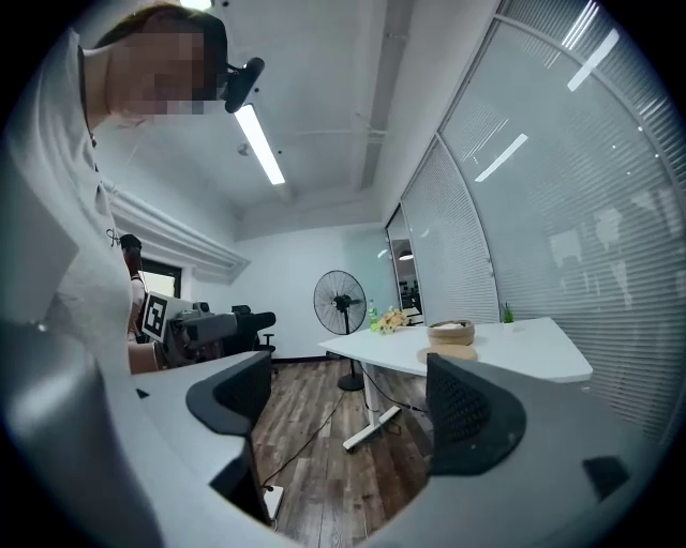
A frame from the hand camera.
- How distant is pixel [302, 203] from pixel [204, 267]? [m] Number only.
= 2.26
- farther from camera: pixel [388, 392] or pixel [258, 265]?
= pixel [258, 265]
- Estimate depth: pixel [306, 323]. [m] Number only.
= 2.76
- Estimate the real-world distance between pixel [428, 172] and pixel [258, 265]. [m] Number only.
= 3.10
- Work out how far pixel [428, 172] is from the camera's viewpoint. [m] Number only.
= 1.41
- How far does pixel [302, 203] lie from the point of view of this shot? [m] Number only.
= 3.23
